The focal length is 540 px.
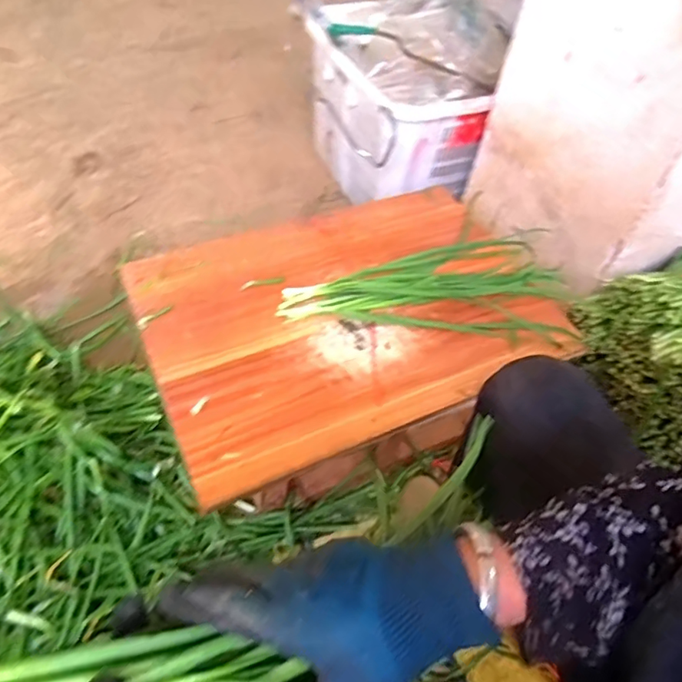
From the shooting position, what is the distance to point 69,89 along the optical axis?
5.417 ft

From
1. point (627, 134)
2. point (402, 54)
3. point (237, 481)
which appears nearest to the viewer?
point (237, 481)

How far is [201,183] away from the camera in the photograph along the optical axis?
54.12 inches

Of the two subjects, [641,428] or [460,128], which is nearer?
[641,428]

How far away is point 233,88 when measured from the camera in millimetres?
1762

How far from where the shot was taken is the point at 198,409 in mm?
640

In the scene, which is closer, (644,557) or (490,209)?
(644,557)

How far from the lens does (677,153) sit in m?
0.73

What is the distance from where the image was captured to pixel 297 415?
647mm

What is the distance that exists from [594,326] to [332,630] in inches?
30.87

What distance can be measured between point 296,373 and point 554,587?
1.442ft

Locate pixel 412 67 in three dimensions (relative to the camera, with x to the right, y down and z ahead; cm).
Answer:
(14.8, -56.9, 110.9)

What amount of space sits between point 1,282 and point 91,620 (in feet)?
2.51

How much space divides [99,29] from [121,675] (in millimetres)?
2264

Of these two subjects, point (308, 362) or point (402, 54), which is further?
point (402, 54)

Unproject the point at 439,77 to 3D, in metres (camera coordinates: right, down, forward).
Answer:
(0.209, -0.560, 1.129)

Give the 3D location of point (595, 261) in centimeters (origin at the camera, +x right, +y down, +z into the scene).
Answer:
(44.3, -13.9, 93.3)

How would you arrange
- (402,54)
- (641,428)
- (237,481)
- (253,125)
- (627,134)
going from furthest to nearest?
(253,125), (402,54), (641,428), (627,134), (237,481)

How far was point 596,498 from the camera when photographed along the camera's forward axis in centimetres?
31.4

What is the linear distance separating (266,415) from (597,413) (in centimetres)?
35.8

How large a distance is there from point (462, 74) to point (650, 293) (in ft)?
2.08

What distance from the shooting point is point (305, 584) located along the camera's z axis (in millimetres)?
312

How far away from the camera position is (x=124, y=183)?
1.40m
